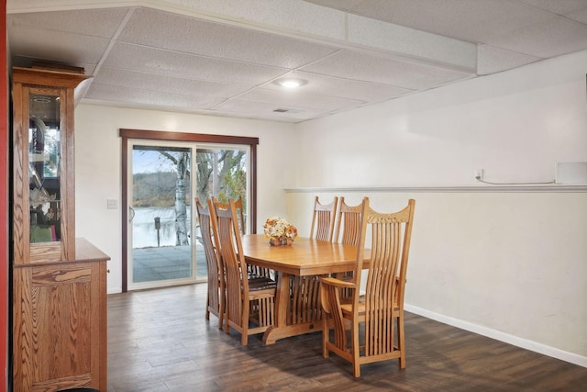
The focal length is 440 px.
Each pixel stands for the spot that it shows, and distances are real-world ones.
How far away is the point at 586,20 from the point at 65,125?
10.7ft

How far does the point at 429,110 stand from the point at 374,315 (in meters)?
2.34

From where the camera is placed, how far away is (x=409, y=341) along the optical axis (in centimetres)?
361

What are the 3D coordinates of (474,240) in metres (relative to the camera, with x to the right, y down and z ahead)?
(1.59, 0.39, 3.88)

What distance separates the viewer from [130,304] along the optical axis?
4805 mm

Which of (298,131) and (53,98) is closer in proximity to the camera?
(53,98)

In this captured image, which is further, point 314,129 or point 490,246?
point 314,129

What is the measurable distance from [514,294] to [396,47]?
2.17 meters

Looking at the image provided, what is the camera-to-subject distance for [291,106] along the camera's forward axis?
527cm

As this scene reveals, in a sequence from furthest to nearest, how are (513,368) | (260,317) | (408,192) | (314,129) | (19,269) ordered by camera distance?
(314,129)
(408,192)
(260,317)
(513,368)
(19,269)

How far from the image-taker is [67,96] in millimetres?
2725

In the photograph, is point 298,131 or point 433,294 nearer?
point 433,294

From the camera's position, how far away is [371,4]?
2.65 meters

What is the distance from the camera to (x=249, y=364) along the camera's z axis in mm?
3131

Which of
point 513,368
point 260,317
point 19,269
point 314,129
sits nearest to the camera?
point 19,269

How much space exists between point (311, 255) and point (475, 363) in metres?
1.41

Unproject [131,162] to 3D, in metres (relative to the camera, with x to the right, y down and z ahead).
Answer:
(-2.01, -0.41, 5.49)

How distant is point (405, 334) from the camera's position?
3.79 metres

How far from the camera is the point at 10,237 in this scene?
279 centimetres

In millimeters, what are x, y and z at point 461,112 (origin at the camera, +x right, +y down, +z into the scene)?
(1547, -767, 4059)

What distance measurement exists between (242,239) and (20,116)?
7.99ft

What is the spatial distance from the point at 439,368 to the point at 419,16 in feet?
7.75

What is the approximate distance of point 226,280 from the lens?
3893mm
